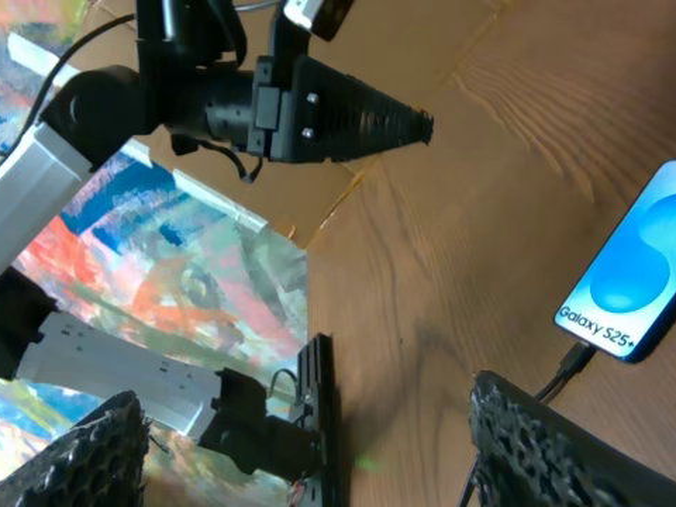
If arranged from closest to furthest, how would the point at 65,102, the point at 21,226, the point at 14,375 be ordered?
the point at 65,102 < the point at 21,226 < the point at 14,375

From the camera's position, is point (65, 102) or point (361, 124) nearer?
point (361, 124)

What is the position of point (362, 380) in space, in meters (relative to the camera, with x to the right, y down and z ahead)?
(0.030, 0.161, 0.585)

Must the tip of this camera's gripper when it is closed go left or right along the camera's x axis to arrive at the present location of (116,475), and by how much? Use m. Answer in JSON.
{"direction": "left", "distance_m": 0.030}

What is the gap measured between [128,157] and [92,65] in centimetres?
19.1

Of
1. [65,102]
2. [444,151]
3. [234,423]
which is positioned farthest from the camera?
[444,151]

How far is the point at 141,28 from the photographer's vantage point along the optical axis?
32.0 centimetres

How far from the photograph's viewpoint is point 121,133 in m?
0.329

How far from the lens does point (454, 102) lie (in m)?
0.777

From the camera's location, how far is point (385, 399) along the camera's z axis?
1.739 feet

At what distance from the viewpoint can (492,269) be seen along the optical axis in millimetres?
494

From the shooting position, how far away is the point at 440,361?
48.8cm

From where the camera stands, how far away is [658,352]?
0.324 m

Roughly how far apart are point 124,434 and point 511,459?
6.9cm

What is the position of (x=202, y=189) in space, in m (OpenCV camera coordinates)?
(-0.295, -0.139, 0.964)

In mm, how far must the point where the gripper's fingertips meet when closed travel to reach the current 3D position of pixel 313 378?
571

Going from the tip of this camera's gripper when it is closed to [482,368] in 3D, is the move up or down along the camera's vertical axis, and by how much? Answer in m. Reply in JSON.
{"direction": "down", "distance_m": 0.072}

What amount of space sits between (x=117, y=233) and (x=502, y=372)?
89.6 cm

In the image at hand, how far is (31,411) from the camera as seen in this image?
51.98 inches

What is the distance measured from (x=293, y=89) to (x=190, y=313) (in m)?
0.975

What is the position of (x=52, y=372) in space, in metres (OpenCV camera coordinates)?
(-0.269, 0.112, 0.405)

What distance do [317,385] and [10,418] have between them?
1274 mm

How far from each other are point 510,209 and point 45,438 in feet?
5.115

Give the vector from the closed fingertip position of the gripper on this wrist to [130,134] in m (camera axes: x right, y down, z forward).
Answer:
(-0.147, -0.124, 0.236)

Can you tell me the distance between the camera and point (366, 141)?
0.936ft

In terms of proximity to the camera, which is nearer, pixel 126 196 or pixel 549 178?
pixel 549 178

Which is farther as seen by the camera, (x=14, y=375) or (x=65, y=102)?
(x=14, y=375)
